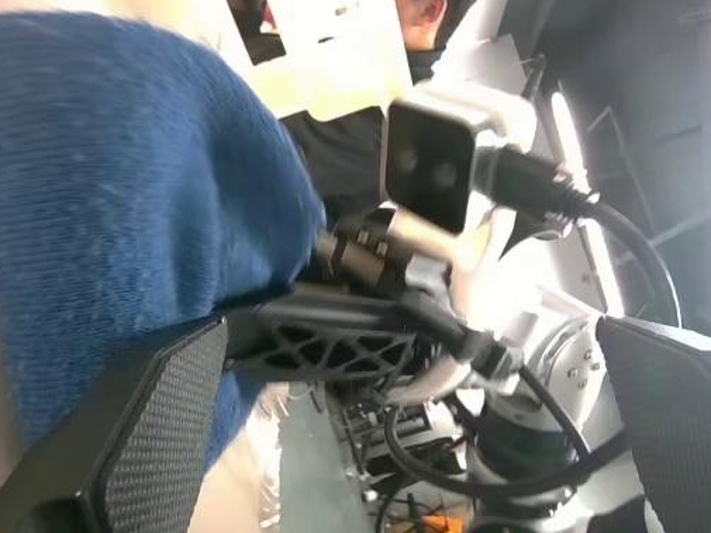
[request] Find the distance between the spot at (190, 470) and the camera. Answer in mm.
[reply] Roughly 78 mm.
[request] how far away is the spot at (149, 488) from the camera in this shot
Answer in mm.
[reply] It's about 66 mm away.
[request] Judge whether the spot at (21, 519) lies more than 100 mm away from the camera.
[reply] No.
